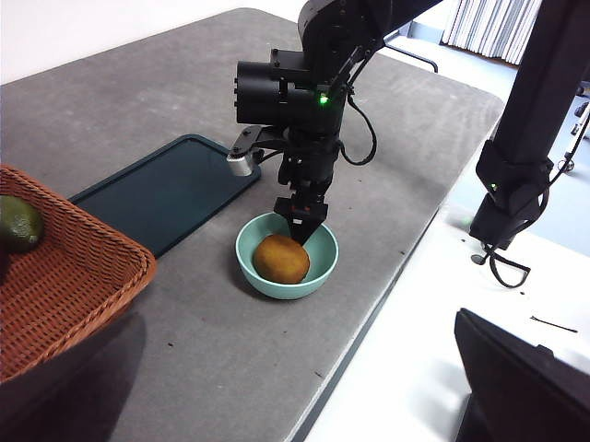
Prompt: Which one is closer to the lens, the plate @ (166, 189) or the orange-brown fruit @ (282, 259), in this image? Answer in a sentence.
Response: The plate @ (166, 189) and the orange-brown fruit @ (282, 259) differ in depth, and the closer of them is the orange-brown fruit.

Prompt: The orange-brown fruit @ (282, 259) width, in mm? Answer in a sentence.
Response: Side to side, the width of the orange-brown fruit @ (282, 259) is about 67 mm.

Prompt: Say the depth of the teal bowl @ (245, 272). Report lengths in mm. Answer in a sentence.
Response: The distance from the camera to the teal bowl @ (245, 272) is 472 mm.

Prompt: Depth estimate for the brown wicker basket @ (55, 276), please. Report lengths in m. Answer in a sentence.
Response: Along the camera's viewing axis, the brown wicker basket @ (55, 276) is 0.474 m out.

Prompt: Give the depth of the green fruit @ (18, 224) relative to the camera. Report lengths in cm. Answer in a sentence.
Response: Relative to the camera, the green fruit @ (18, 224) sits at a depth of 46.5 cm.

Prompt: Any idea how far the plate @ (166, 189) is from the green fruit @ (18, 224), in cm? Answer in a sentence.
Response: The actual distance between the plate @ (166, 189) and the green fruit @ (18, 224) is close to 19.3 cm.

